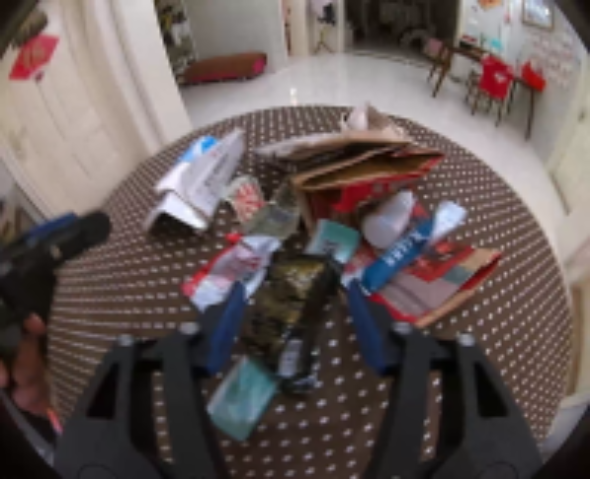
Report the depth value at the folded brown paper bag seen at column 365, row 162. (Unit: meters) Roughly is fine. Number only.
0.14

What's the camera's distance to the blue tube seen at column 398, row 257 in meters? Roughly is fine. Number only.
0.14

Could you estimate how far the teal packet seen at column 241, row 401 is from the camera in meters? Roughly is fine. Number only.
0.11

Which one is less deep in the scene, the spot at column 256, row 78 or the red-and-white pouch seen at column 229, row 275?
red-and-white pouch seen at column 229, row 275

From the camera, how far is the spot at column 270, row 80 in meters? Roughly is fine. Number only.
2.45

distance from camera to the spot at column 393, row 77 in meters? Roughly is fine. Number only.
2.42

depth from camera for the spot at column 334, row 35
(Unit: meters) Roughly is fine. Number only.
3.03

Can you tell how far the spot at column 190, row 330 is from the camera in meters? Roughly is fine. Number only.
0.08

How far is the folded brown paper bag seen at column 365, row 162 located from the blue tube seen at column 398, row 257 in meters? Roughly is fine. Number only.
0.07

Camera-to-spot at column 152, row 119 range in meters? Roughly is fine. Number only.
1.29

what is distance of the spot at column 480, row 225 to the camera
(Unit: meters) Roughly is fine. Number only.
0.16

